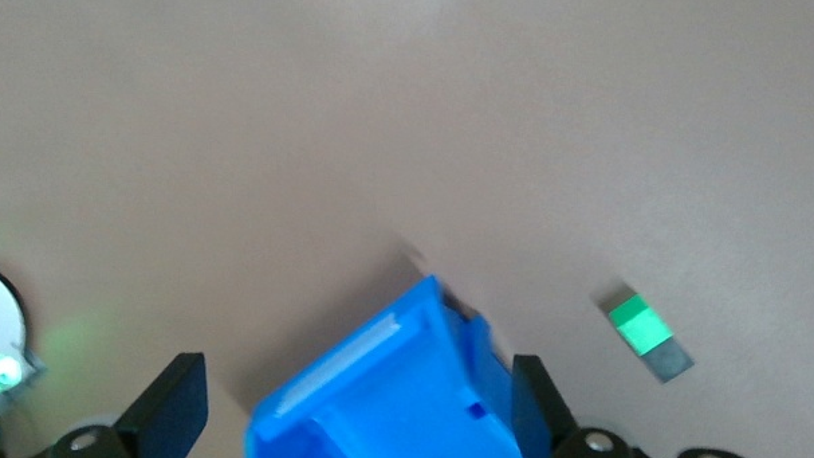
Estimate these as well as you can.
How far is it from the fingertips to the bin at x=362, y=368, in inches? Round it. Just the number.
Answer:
13
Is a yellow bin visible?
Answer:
Nope.
